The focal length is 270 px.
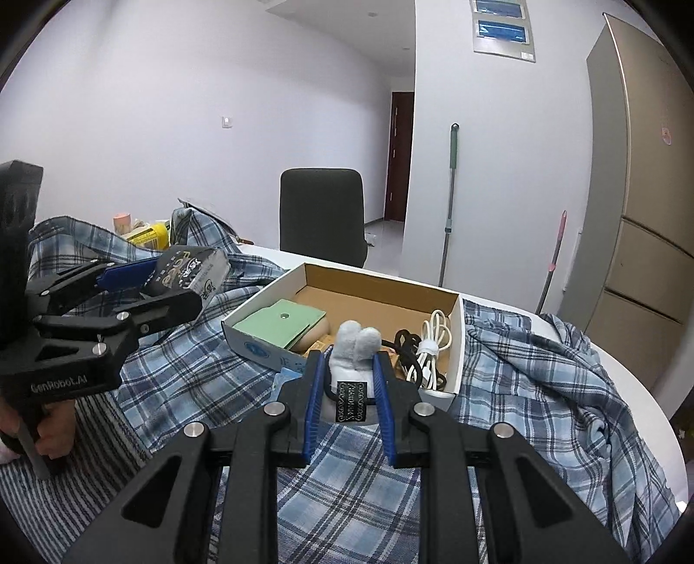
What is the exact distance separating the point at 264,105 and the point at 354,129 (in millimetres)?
1487

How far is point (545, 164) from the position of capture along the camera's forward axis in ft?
2.922

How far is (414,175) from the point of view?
128.3cm

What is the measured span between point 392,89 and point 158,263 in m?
4.491

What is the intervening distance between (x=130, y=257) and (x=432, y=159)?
4.393 feet

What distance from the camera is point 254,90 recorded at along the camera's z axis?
61.37 inches

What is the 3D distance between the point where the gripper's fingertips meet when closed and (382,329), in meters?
0.206

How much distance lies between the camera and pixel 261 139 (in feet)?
5.984

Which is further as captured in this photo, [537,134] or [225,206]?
[225,206]

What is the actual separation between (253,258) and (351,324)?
325 mm

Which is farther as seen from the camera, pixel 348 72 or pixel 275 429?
pixel 348 72

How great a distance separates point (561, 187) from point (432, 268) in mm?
852

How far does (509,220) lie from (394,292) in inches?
43.10

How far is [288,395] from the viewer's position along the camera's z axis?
0.284 ft

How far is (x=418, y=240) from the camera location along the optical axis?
1406 mm

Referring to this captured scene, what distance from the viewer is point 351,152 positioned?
298.4cm

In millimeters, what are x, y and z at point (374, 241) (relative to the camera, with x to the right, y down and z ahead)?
(364, -622, 3352)

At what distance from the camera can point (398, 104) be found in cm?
334.8

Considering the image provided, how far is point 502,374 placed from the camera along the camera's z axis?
26.0 centimetres

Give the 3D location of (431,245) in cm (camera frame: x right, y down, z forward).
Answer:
(46.3, -23.8, 137.7)

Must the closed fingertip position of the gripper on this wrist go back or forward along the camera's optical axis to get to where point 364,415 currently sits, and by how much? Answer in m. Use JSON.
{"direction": "back", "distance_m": 0.025}

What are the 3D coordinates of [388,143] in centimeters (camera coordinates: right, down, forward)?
(67.6, -230.7, 371.7)

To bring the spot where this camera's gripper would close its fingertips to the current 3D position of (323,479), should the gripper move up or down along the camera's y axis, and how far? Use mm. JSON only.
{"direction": "down", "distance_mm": 103}

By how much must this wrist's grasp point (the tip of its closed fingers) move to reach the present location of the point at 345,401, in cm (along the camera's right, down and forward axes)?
(-0.1, 1.0, -2.5)

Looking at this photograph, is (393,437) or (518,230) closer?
(393,437)

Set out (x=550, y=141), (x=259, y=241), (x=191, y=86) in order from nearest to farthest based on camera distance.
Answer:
1. (x=550, y=141)
2. (x=191, y=86)
3. (x=259, y=241)

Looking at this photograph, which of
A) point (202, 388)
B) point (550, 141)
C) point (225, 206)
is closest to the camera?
point (202, 388)
